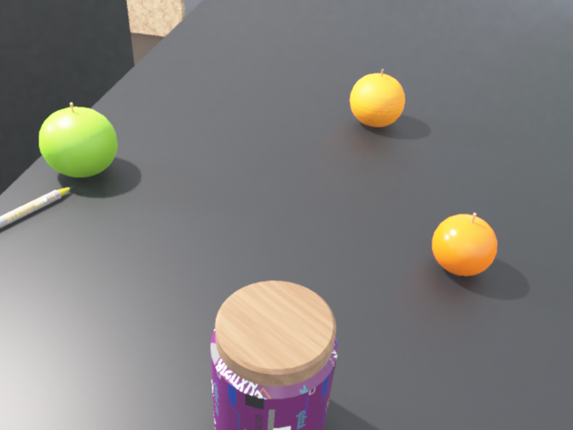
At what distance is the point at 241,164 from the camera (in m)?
0.639

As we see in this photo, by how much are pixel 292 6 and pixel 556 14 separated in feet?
2.192

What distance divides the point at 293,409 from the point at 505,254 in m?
0.326

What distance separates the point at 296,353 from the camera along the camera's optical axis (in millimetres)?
295

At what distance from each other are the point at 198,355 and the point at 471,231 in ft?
0.860

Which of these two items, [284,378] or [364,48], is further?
[364,48]

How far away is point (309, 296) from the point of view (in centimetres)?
33.0

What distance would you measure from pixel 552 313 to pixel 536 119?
42.2 cm

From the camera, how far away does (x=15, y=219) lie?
528 millimetres

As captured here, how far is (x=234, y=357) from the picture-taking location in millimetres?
292

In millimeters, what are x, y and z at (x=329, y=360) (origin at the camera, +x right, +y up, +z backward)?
(26, -86, -312)

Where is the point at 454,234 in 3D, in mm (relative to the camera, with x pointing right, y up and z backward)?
(154, -18, -476)

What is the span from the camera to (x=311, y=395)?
0.304 meters

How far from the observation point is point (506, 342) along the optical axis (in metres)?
0.441

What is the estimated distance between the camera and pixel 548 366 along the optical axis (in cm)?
42.3

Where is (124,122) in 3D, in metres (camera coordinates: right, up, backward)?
(-0.211, 0.121, -0.702)

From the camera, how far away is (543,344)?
0.441 m

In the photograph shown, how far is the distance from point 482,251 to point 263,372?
0.884 feet

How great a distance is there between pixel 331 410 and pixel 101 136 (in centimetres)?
36.8
